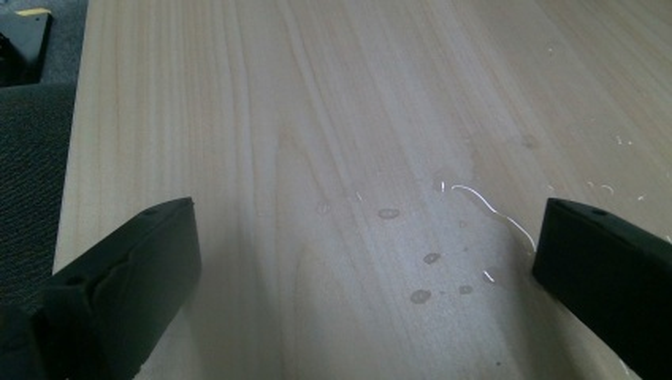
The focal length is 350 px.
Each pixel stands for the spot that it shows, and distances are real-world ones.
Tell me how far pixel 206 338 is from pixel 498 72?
13.2 cm

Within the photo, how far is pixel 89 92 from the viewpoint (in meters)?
0.12

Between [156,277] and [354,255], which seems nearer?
[156,277]

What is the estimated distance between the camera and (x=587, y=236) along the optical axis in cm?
6.9

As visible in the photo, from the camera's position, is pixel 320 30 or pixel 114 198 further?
pixel 320 30

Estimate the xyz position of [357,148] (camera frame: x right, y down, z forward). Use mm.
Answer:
(7, -14, 114)

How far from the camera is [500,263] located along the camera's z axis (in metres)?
0.10

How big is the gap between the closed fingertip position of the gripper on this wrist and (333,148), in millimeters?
22

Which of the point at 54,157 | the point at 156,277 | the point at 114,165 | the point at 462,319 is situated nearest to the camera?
the point at 156,277

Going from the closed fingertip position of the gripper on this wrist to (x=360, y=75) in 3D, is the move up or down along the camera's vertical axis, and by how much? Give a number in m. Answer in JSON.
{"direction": "up", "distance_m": 0.049}

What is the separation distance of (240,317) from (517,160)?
9.7 centimetres

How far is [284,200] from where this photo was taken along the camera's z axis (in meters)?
0.10

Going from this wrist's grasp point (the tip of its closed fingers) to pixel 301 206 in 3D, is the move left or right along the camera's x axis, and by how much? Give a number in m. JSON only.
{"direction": "left", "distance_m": 0.019}

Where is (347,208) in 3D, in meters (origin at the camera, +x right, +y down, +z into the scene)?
(0.004, 0.006, 0.104)

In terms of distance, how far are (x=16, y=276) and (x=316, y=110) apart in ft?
0.63

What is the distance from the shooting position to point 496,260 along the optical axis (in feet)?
0.32

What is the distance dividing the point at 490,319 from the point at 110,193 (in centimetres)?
11.6

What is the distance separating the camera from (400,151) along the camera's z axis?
0.11 metres

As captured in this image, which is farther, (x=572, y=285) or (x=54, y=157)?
(x=54, y=157)

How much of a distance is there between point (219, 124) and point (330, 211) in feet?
0.17

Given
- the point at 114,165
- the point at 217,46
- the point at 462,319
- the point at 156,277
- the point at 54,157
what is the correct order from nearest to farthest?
1. the point at 156,277
2. the point at 462,319
3. the point at 114,165
4. the point at 217,46
5. the point at 54,157

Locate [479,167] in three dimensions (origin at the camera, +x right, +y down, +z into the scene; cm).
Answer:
(4.6, -0.7, 11.0)

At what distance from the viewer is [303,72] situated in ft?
0.42

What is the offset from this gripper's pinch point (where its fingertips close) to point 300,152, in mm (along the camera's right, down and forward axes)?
(-20, -19, 1)

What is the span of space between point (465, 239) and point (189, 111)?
10.0 centimetres

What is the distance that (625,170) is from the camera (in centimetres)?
11.0

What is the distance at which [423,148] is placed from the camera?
0.11 metres
